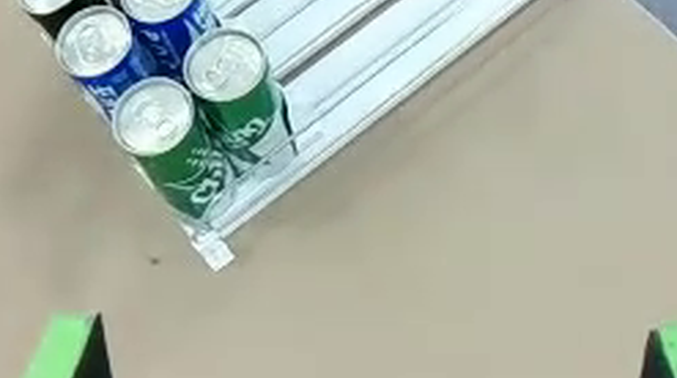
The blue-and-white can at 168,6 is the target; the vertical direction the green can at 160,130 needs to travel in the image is up.
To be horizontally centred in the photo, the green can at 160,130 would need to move right.
